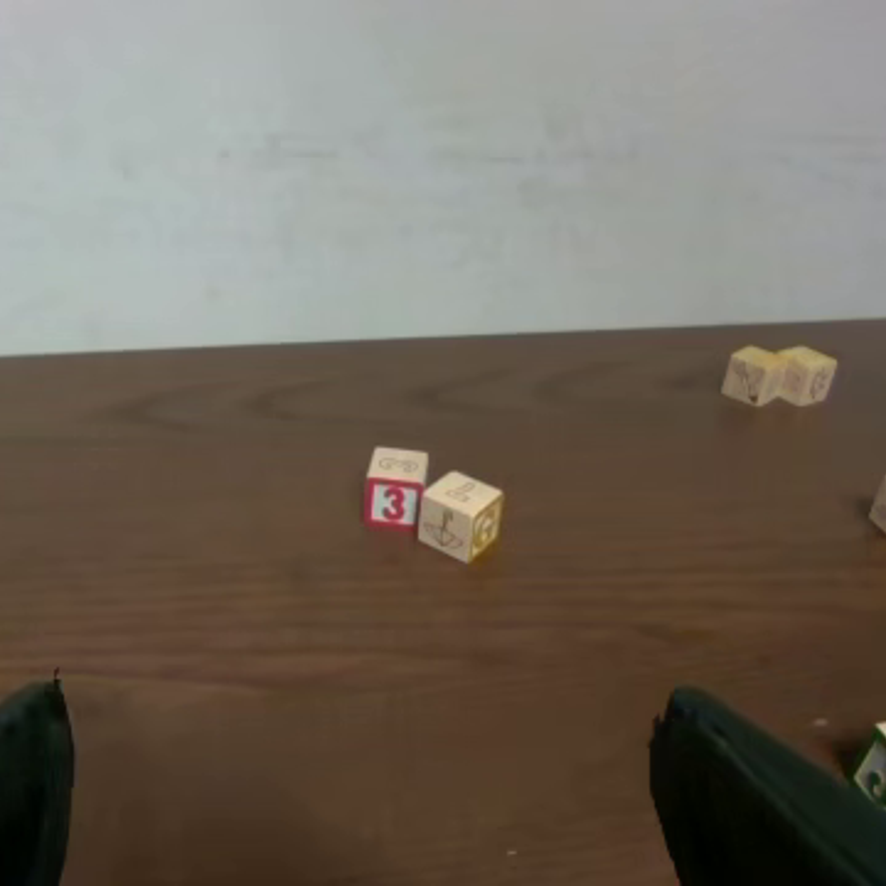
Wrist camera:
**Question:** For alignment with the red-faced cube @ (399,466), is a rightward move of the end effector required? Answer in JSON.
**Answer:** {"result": true}

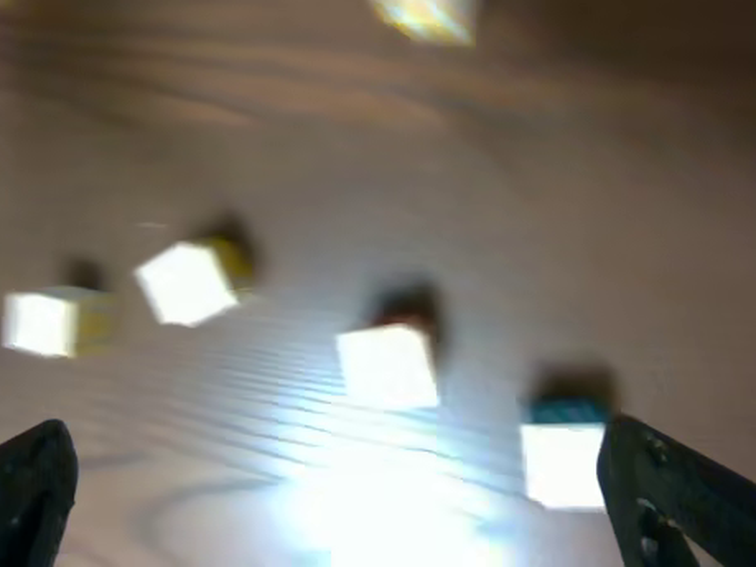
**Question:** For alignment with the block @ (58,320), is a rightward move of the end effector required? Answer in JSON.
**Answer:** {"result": false}

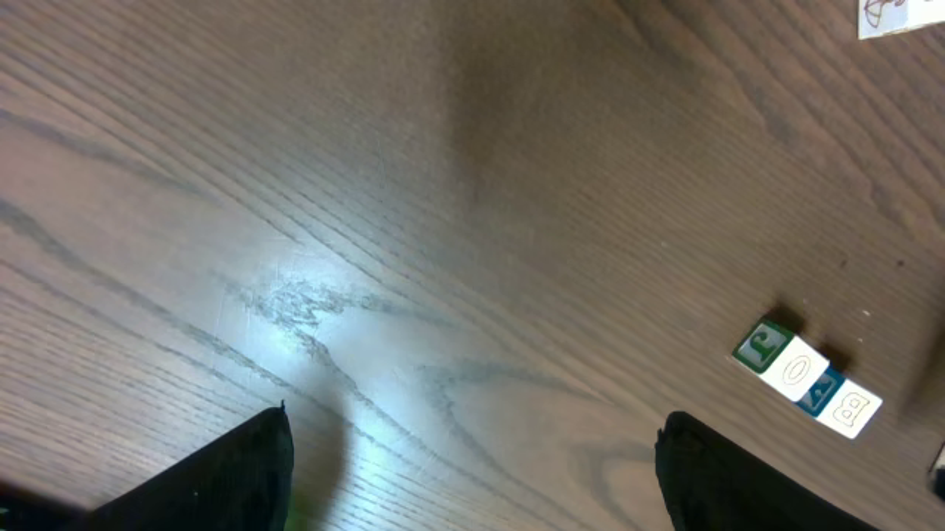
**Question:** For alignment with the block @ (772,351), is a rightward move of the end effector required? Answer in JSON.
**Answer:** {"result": true}

